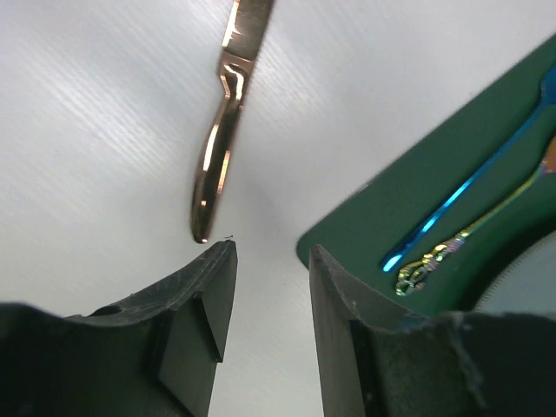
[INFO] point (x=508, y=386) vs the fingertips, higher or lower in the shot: Lower.
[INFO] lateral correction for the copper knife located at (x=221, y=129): Left.
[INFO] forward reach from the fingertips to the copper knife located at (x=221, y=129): 7.8 centimeters.
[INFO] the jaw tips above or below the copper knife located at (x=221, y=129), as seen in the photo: Below.
